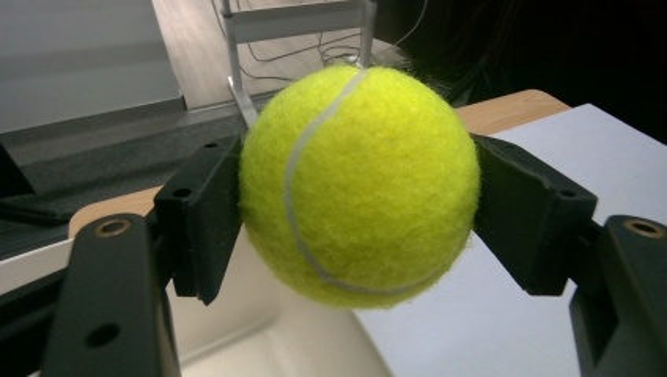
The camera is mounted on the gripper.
Tell me how far into the scene the bin @ (276, 336) sits, measured from the camera. (in cm)
28.3
How much distance separates the camera from the point at (44, 219)? (in cm)
112.1
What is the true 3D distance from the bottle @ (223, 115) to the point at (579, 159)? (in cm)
not in this picture
please estimate depth for the point at (497, 313)
(in cm)
31.0
Where in the image do you see a ball, and how far from the camera (in cm)?
(357, 184), 8.4 cm
